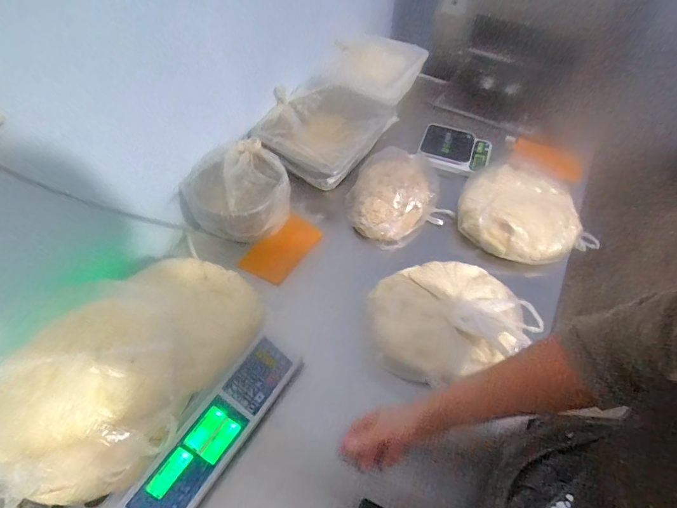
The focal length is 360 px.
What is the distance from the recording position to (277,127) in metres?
0.946

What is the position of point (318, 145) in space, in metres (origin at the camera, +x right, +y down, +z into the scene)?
(-0.050, -0.271, 0.907)

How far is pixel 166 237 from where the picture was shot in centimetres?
81.8

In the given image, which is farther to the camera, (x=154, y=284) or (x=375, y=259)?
(x=375, y=259)

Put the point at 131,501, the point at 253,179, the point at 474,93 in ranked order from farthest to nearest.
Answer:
the point at 474,93
the point at 253,179
the point at 131,501

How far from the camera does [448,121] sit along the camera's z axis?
3.698 feet

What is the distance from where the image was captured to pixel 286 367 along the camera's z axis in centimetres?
64.2

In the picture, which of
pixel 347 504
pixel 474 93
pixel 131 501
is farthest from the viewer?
pixel 474 93

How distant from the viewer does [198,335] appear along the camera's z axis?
0.514 m

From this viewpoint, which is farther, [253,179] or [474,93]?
[474,93]

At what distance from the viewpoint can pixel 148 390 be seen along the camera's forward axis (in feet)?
1.469

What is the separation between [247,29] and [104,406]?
1.154m

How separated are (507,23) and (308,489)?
1.417 meters

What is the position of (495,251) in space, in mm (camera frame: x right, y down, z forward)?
(358, -7, 828)

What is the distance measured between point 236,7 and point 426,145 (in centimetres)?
74.8

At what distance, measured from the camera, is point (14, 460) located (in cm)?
40.3

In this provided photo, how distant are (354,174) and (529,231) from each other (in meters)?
0.421

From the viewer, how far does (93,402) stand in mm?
410

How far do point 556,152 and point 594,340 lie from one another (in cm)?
83.1

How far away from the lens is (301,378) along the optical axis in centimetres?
70.3

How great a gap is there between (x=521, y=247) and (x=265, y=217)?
0.556 m

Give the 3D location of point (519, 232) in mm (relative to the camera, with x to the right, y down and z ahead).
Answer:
(393, -46, 785)

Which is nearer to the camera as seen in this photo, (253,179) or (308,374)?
(308,374)
